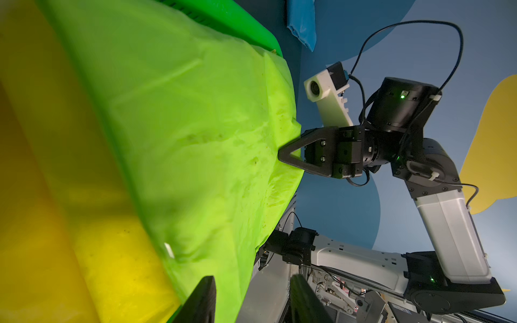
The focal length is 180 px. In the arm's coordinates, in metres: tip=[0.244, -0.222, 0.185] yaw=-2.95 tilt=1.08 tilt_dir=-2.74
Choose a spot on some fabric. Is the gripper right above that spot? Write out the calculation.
Fabric: at (182, 140)
Where the gripper would land: (191, 240)
Offset right in the image ≈ 0.005 m (as if seen from straight overhead; perspective puts the point's pixel left of the landing spot)
Offset up in the image ≈ 0.060 m
Image right, in the arm's axes = (cos(yaw), sin(yaw)) = (cos(-2.95), sin(-2.95)) = (-0.982, -0.190)
Image up, in the arm's axes = (-sin(yaw), cos(yaw)) = (0.190, -0.982)
Move = offset right · image right + offset up · image up = 0.005 · (-0.982, -0.190) + 0.060 · (0.190, -0.982) = (0.006, -0.060) m
New position = tip + move = (0.244, -0.222) + (0.006, -0.060) = (0.250, -0.282) m
Length of the move = √(0.006² + (-0.060)²) = 0.060 m
Lined up (within 0.02 m)? 0.060 ≥ 0.02, so no
